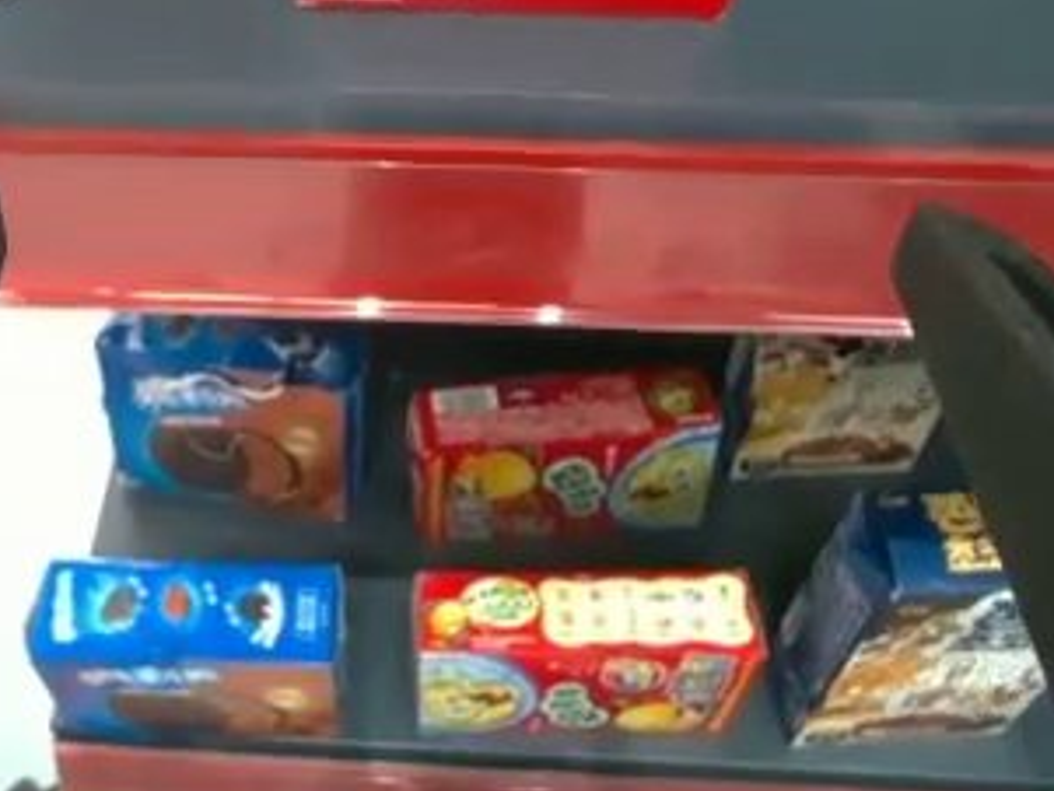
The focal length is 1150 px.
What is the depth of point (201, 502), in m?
0.64
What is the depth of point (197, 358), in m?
0.59
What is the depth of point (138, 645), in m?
0.49
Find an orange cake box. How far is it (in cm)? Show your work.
Pixel: (555, 649)
Edge pixels: (418, 652), (765, 652)
Size in pixels = 765 - 418 = 347 px
True size ≈ 15.0 cm
Distance from the camera = focal length · true size / size in pixels = 1150 · 15.0 / 347 = 49.7 cm
